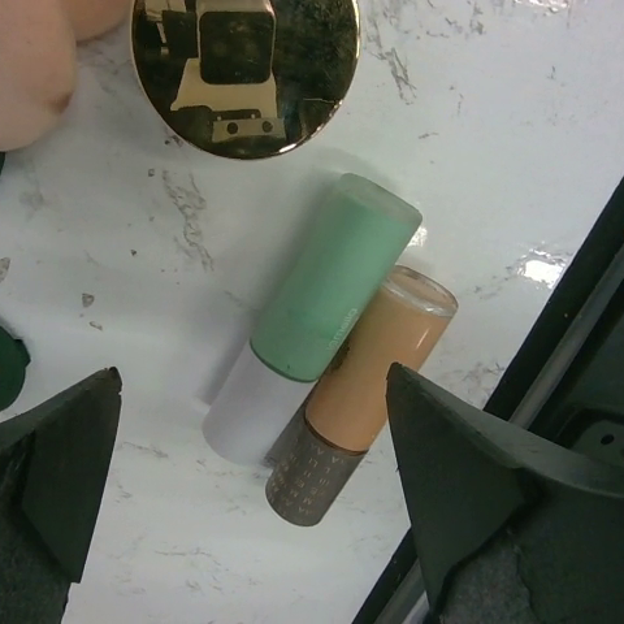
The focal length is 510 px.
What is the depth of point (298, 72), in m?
0.124
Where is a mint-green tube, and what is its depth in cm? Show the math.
Pixel: (364, 226)
Opposite edges: (277, 371), (385, 190)
Span in pixels = sqrt((385 - 277)^2 + (371 - 190)^2) = 211 px
Actual span: about 7.4 cm
Depth = focal length * actual span / span in pixels = 510 * 7.4 / 211 = 17.9 cm
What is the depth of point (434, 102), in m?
0.174
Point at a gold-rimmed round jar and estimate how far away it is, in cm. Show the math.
Pixel: (246, 77)
Opposite edges: (139, 79), (351, 79)
Span in pixels = 351 - 139 = 212 px
Actual span: about 5.2 cm
Depth = focal length * actual span / span in pixels = 510 * 5.2 / 212 = 12.5 cm
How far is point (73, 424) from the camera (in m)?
0.111
